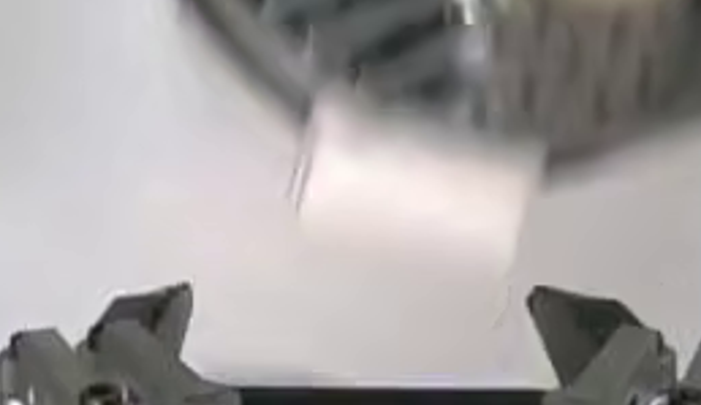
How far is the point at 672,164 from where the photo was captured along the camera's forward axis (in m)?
0.543

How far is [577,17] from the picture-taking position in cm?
38.7

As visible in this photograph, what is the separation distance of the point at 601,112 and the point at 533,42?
0.137ft

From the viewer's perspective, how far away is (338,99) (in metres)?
0.308

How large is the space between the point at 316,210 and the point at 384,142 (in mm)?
33

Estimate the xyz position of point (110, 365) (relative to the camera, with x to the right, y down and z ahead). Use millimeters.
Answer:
(-44, 29, 164)

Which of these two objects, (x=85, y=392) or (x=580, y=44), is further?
(x=580, y=44)

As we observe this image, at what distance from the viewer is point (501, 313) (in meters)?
0.519

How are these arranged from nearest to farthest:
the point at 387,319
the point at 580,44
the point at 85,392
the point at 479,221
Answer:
1. the point at 85,392
2. the point at 479,221
3. the point at 580,44
4. the point at 387,319

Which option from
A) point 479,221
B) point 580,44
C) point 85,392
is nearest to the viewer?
point 85,392

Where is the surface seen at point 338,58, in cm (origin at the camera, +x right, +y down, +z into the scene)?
(-0.5, -6.1, 37.0)

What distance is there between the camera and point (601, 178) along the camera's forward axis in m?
0.536

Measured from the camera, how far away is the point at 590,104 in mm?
384

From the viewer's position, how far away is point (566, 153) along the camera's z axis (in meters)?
0.319

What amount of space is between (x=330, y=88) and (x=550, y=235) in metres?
0.258

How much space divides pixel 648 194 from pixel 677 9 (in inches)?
6.69

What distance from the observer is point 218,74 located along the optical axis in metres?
0.506

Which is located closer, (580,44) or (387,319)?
(580,44)

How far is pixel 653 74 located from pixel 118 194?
0.936 ft

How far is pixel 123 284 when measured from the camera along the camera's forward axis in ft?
1.600

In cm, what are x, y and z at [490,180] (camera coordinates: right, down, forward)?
(4.9, -0.8, 31.6)
